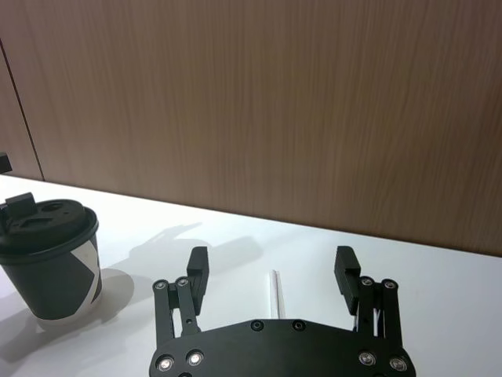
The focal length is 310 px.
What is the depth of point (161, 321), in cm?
13.6
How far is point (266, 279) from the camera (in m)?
0.360
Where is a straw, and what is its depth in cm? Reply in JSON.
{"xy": [275, 292], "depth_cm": 33.8}
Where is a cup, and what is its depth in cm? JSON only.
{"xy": [51, 264], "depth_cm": 25.9}
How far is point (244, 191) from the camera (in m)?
0.479
